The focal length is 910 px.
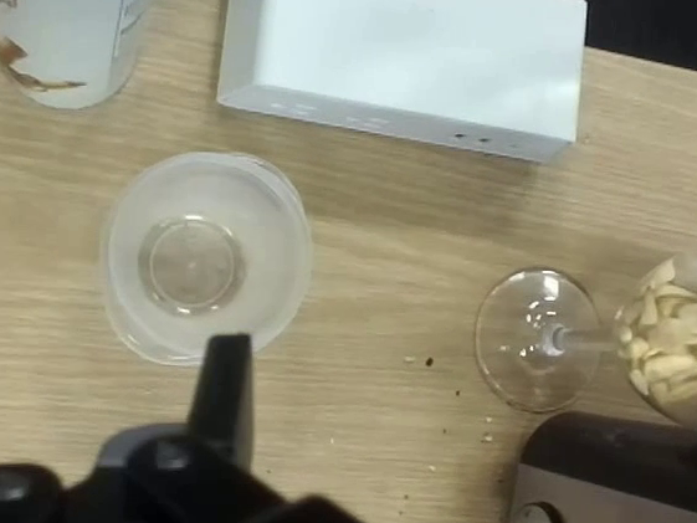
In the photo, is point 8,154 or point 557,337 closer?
point 8,154

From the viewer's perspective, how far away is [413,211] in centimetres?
50.3

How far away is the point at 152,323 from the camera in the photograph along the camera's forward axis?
44.6cm

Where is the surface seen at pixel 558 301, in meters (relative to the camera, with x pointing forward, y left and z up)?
(0.524, -0.120, -0.023)

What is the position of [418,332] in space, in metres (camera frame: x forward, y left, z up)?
(0.500, -0.038, -0.039)

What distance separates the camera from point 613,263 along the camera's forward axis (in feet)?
1.774

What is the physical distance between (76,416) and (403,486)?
0.175 m

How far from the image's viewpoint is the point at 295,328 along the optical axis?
0.475 meters

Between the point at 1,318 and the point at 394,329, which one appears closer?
the point at 1,318

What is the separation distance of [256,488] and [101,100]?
0.368 metres

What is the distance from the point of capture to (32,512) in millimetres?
102

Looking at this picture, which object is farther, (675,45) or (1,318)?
(675,45)

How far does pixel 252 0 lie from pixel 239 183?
8.8 centimetres

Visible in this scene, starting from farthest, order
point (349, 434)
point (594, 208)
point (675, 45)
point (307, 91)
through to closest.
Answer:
point (675, 45) > point (594, 208) > point (349, 434) > point (307, 91)

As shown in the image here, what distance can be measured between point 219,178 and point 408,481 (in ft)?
0.642

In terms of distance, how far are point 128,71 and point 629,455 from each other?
0.289 m

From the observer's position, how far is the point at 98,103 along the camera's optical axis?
17.90 inches

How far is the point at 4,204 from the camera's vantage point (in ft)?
1.435

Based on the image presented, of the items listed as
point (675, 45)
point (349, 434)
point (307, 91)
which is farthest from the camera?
point (675, 45)

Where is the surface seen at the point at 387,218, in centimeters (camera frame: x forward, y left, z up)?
(49.8, -2.1, 2.4)

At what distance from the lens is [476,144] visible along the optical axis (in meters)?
0.498

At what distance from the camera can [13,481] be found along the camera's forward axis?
10.6 cm

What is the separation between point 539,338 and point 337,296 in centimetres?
12.2
